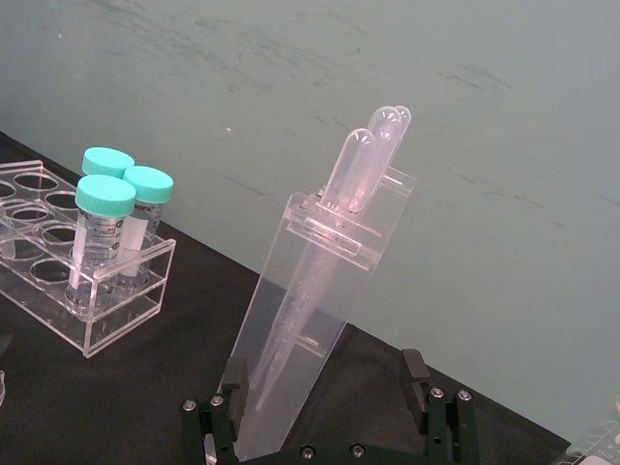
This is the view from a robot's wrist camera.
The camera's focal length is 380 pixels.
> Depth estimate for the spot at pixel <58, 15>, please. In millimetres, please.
Its depth is about 726 mm.
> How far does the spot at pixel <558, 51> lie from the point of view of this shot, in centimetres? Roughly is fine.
Its depth is about 50 cm.
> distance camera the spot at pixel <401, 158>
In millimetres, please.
Its depth is about 604 mm.
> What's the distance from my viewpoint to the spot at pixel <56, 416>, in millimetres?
That's 231 mm.
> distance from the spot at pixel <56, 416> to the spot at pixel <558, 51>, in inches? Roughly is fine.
It's about 26 in.
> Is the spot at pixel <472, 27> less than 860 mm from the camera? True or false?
True.
